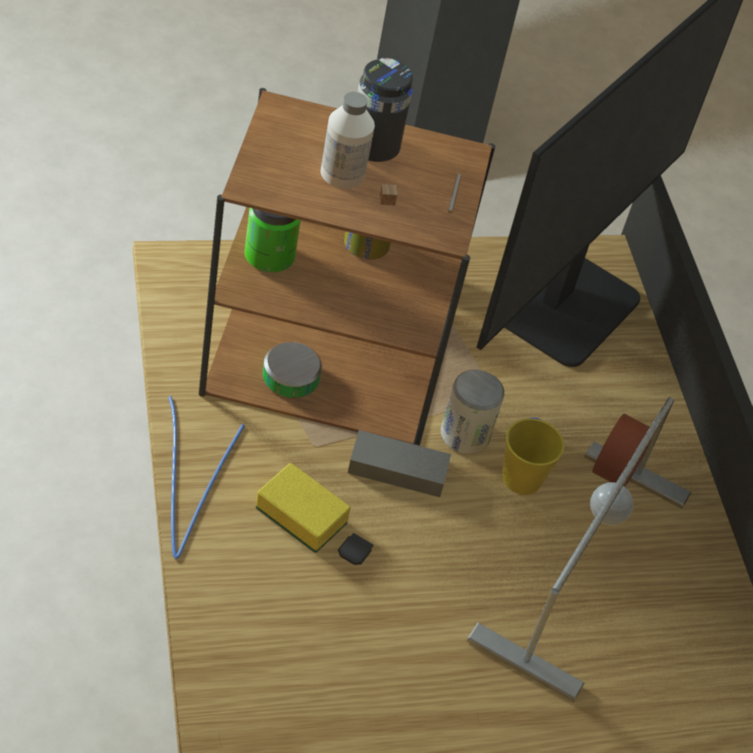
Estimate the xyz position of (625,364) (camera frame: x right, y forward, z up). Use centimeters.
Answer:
(38.7, 247.0, 1.9)

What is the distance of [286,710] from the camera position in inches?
78.69

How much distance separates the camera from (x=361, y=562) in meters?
2.152

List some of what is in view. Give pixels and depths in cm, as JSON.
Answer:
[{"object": "block", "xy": [388, 194], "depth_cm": 203.4}]

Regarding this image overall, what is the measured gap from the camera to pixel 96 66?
151.58 inches

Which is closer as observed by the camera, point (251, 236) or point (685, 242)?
point (251, 236)

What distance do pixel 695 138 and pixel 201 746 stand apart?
252.2 cm

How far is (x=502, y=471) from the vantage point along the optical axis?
228.4 cm

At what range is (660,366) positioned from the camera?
247.8 cm

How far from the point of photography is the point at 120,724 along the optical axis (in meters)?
2.741

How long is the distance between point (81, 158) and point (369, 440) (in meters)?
1.638

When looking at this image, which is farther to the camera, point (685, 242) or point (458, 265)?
point (685, 242)

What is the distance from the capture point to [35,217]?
3.494m

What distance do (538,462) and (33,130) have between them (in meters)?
1.852

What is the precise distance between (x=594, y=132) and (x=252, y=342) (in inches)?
23.96

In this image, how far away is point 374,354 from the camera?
239.8cm

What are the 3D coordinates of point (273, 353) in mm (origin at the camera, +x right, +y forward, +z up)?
(-150, 2323, 34)

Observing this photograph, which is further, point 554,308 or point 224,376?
point 554,308
